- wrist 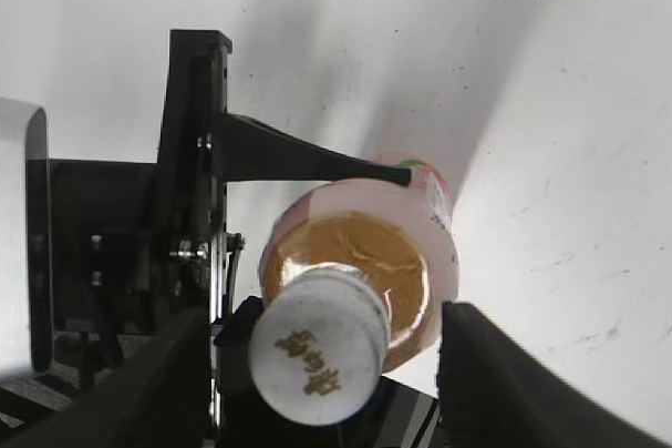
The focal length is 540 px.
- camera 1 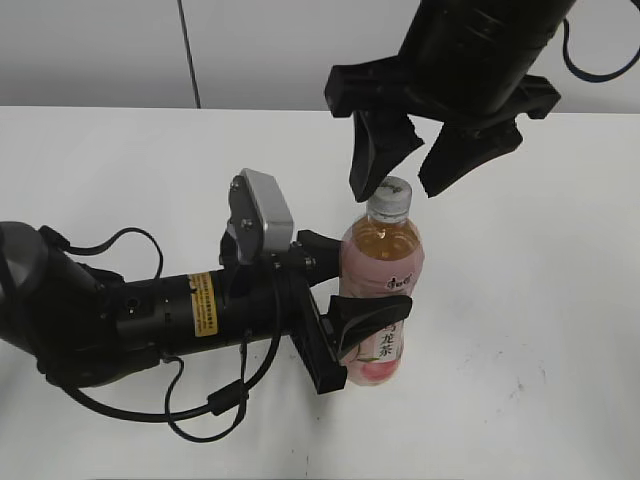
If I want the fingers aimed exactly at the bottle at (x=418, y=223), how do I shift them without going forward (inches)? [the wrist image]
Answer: 1.1 in to the right; 0.4 in up.
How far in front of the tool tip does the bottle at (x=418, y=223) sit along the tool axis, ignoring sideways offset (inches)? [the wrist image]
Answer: Roughly 1.7 in.
